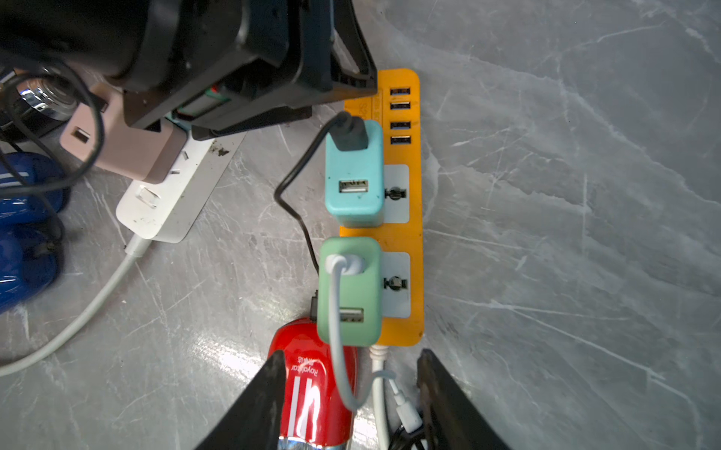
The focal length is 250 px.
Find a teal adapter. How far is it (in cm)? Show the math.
Position in the image: (354, 167)
Opposite edges: (325, 174), (383, 174)
Apparent span = 383 - 325 = 58 px
Real span ≈ 2.5 cm
Depth = focal length × real span / apparent span = 250 × 2.5 / 58 = 10.8 cm
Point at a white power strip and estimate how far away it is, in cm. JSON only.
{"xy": [159, 210], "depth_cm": 17.6}
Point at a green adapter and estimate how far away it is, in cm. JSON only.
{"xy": [361, 288], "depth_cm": 10.0}
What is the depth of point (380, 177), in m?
0.107
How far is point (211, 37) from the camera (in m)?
0.070
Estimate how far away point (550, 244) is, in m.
0.165
